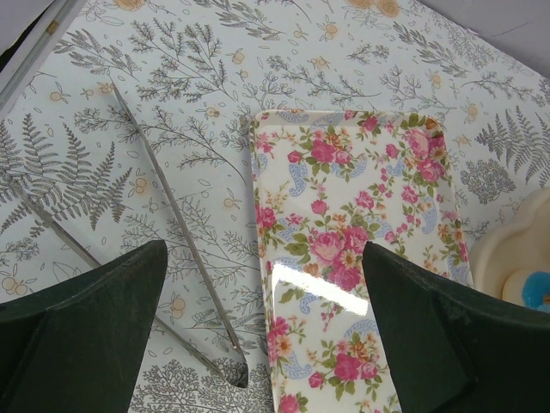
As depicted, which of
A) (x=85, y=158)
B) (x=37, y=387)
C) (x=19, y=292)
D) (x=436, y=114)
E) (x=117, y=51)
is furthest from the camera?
(x=436, y=114)

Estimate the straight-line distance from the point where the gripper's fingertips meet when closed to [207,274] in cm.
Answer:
13.8

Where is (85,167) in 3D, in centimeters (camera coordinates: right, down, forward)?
(-15.6, -3.6, 28.6)

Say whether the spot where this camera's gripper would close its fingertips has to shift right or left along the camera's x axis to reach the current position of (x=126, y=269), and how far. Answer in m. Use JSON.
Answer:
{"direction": "left", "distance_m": 0.044}

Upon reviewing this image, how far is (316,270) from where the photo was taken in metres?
0.311

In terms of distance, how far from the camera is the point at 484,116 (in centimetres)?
40.1

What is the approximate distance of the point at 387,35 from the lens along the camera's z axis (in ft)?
1.283

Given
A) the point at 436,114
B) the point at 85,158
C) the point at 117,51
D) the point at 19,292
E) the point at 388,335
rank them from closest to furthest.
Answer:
the point at 388,335, the point at 19,292, the point at 85,158, the point at 117,51, the point at 436,114

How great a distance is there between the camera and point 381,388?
0.303 meters

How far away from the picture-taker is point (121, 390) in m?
0.106

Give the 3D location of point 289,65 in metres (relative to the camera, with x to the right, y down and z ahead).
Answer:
(0.022, -0.151, 0.352)

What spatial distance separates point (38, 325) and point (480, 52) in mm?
524

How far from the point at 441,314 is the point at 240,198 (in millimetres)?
241

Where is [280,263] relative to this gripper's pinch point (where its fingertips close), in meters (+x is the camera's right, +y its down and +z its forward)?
(0.012, 0.031, 0.156)

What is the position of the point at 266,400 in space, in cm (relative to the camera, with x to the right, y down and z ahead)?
(-0.1, 16.1, 28.2)

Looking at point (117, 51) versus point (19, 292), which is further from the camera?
point (117, 51)

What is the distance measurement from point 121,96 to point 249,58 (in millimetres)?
132

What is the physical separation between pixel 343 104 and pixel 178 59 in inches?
6.84

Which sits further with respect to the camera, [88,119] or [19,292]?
[88,119]

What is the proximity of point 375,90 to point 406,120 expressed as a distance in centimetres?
4.8

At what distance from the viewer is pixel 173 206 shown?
284mm

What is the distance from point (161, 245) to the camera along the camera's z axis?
14.7 cm

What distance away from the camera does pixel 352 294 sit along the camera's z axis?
314 mm

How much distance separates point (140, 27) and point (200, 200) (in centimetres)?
18.0

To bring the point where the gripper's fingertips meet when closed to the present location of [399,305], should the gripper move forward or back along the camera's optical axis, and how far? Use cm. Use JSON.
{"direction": "back", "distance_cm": 4.0}

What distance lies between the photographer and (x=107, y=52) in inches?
12.22

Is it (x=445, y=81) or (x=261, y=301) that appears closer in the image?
(x=261, y=301)
